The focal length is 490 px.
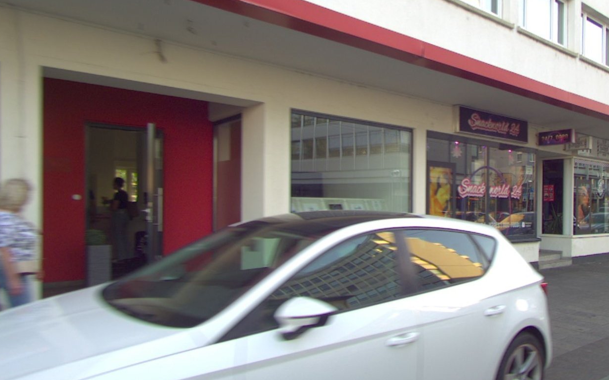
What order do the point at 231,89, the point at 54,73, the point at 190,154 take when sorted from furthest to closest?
1. the point at 190,154
2. the point at 231,89
3. the point at 54,73

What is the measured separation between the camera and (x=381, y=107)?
8175 mm

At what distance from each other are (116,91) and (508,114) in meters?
7.40

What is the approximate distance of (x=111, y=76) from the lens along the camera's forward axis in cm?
596

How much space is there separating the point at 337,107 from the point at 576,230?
8079mm

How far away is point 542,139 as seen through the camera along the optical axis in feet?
35.7

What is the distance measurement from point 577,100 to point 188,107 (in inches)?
278

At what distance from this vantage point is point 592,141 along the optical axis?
438 inches

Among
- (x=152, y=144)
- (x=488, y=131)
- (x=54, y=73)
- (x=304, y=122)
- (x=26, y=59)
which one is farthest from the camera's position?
(x=304, y=122)

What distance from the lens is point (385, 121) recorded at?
830 centimetres

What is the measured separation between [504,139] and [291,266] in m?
7.84

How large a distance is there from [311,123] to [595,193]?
9395mm

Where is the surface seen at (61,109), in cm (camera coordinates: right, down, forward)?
(-337, -108, 742)

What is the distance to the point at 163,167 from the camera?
8.21 metres

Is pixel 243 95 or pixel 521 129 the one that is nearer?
pixel 243 95

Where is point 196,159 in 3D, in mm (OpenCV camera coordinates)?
(-1764, -483, 8477)

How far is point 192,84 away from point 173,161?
2.16 m

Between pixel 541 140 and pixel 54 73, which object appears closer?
pixel 54 73

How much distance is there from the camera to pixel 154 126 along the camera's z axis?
26.7 ft

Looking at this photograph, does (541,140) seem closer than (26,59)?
No

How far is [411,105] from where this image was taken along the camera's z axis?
28.3ft

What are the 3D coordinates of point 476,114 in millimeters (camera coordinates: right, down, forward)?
(3385, -1437, 9382)

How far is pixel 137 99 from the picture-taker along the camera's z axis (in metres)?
7.98
